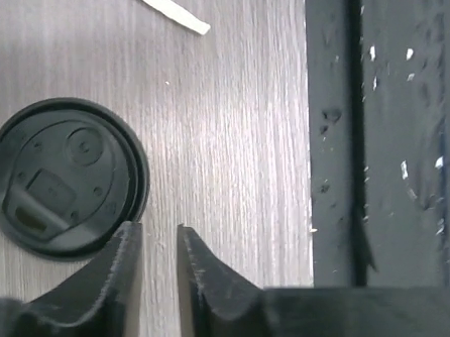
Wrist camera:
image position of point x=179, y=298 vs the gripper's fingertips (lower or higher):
lower
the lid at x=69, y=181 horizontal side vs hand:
left
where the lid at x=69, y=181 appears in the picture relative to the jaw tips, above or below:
above
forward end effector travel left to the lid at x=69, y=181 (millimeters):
48
